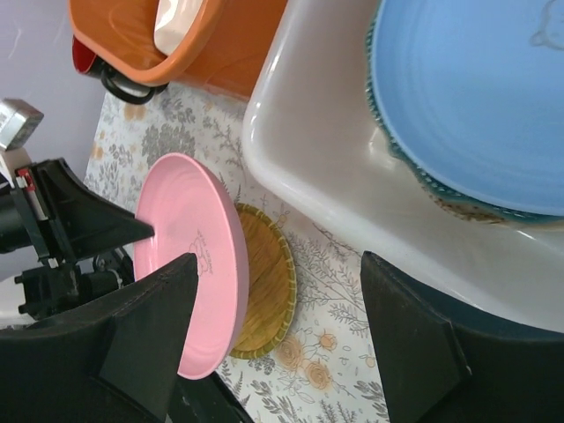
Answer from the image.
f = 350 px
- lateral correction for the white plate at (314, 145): Right.
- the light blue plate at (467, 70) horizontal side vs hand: Right.
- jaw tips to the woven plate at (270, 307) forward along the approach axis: 8.4 cm.
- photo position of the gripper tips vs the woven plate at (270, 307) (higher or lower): Higher.
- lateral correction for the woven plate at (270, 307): Left.
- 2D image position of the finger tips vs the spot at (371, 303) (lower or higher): Higher.
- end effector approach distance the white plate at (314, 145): 14.0 cm.
